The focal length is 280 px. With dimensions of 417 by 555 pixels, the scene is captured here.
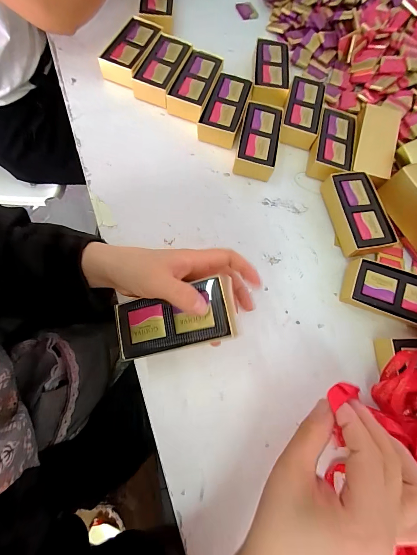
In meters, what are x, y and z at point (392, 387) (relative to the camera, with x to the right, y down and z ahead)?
(0.197, 0.118, 0.296)

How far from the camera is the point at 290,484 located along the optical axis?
6.74 inches

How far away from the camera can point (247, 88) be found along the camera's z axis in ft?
1.38

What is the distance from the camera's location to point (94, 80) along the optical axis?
438 millimetres

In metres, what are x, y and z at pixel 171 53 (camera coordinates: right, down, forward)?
(-0.057, -0.350, 0.430)

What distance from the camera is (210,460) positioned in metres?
0.28

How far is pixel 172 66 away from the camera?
1.390 ft

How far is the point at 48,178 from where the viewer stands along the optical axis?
69.2 centimetres

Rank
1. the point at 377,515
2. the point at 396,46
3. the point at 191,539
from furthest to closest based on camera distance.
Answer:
the point at 396,46, the point at 191,539, the point at 377,515

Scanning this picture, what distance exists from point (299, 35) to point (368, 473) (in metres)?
0.67

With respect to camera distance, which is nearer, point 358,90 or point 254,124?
point 254,124

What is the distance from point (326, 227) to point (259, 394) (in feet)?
0.81

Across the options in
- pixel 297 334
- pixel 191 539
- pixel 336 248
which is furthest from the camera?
pixel 336 248

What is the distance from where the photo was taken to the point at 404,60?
463mm

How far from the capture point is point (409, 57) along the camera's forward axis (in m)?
0.46

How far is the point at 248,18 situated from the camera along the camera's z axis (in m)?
0.54

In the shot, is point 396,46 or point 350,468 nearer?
point 350,468

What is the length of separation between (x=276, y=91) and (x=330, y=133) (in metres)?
0.11

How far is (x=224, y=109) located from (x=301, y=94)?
12.8 cm

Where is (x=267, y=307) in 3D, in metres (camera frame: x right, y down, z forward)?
(0.074, 0.037, 0.345)

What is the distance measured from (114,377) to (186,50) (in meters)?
0.52

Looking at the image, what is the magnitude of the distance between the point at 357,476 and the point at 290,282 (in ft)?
0.75

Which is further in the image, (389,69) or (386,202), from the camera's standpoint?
(389,69)
